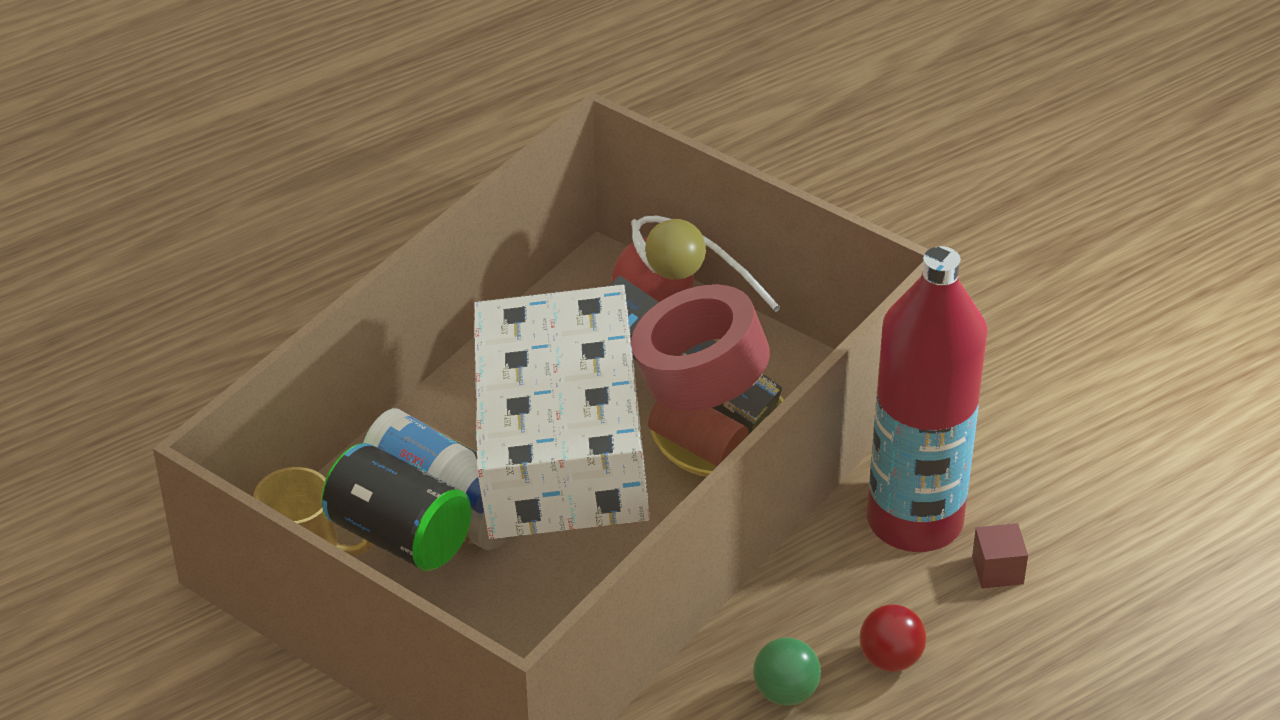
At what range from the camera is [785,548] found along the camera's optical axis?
7.538 ft

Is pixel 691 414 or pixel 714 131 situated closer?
pixel 691 414

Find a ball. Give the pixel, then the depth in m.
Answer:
(786, 671), 2.132 m

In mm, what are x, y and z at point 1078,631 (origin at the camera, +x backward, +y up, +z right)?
(-2227, -235, 379)

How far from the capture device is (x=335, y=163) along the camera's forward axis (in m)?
2.687

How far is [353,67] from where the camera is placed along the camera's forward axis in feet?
9.202

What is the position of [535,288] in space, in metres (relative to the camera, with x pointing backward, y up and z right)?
(-2.542, 0.071, -0.103)

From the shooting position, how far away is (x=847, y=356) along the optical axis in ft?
7.351

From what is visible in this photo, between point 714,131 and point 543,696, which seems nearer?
point 543,696

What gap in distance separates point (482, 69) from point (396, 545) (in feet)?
2.664

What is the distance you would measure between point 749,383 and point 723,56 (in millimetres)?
674

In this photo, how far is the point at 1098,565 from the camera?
2281 mm

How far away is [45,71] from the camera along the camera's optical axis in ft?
9.193

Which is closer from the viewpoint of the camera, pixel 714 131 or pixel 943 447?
pixel 943 447

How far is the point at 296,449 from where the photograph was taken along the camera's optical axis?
2.318 m

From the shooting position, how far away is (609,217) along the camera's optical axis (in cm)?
257.8

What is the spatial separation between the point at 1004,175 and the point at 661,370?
0.605 m

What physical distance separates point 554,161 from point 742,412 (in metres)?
0.326
